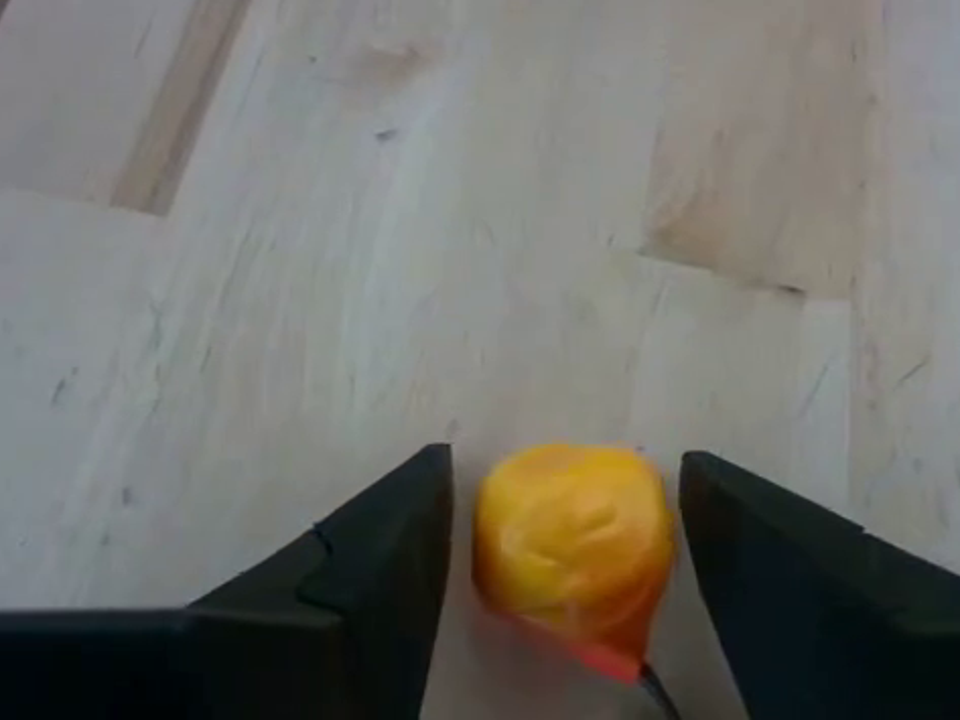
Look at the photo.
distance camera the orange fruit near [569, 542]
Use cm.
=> 8.6 cm
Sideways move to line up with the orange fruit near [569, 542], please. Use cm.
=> left 0.2 cm
